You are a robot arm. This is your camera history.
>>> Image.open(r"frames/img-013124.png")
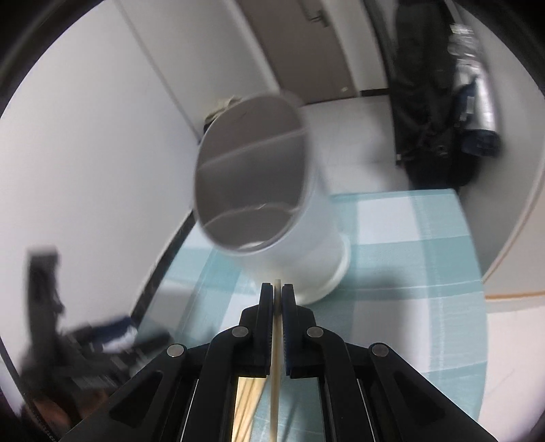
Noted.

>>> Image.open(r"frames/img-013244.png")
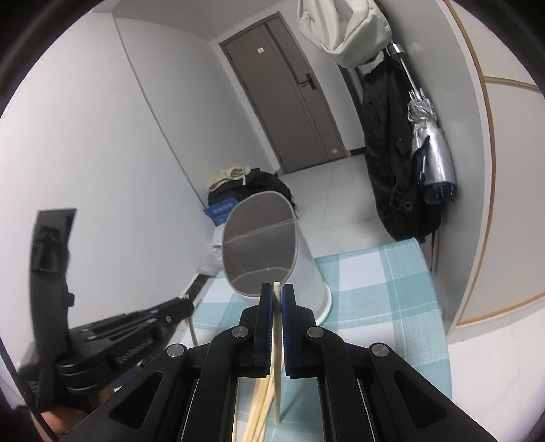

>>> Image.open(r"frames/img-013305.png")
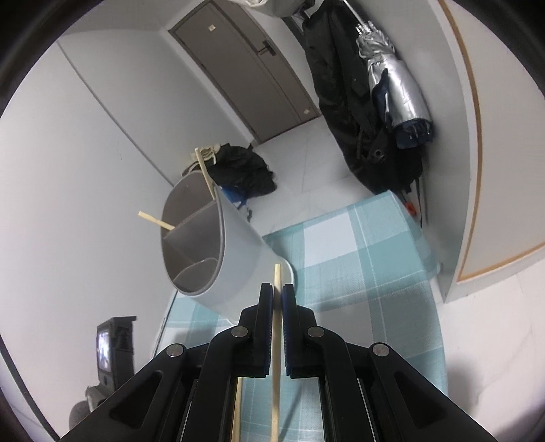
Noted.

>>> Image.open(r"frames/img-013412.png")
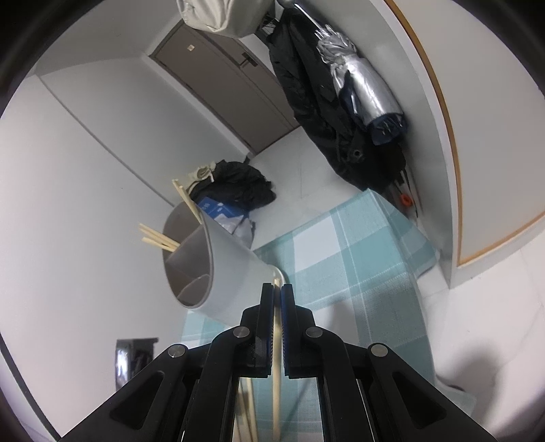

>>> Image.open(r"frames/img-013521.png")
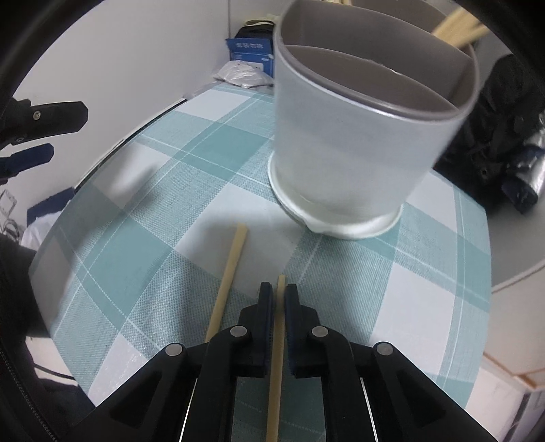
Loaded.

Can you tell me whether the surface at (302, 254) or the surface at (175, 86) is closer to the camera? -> the surface at (302, 254)
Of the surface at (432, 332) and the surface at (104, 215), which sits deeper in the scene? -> the surface at (104, 215)
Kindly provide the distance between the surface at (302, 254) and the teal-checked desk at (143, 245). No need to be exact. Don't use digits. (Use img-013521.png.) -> twelve centimetres
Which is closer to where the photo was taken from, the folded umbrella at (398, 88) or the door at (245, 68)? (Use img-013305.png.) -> the folded umbrella
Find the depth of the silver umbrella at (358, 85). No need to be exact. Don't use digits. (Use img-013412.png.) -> twenty-four centimetres
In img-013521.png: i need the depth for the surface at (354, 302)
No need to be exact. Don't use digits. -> thirteen centimetres
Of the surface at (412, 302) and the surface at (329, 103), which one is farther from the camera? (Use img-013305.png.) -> the surface at (329, 103)
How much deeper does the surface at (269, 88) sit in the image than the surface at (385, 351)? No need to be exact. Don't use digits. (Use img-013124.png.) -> one hundred ninety-three centimetres
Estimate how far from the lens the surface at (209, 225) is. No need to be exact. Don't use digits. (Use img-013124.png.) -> sixteen centimetres
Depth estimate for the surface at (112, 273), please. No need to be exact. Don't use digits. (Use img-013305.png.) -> eighty-one centimetres
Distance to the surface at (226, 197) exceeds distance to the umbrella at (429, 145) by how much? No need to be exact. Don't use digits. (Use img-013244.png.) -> one hundred six centimetres
